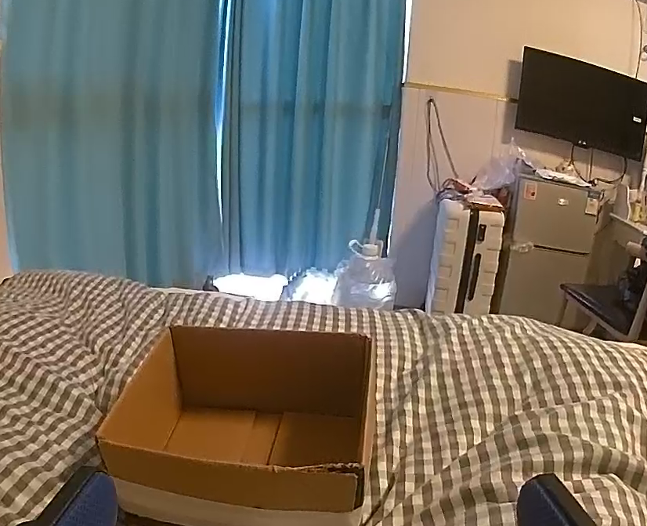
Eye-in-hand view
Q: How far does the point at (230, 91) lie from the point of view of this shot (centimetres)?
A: The depth is 243.2 cm.
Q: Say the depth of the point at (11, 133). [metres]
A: The depth is 1.014 m.
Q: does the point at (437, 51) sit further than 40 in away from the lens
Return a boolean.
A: true
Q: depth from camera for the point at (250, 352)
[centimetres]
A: About 50.9 cm from the camera.
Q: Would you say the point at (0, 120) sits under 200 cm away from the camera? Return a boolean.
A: true
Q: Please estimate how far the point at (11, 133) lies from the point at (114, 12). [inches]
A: ~24.7 in
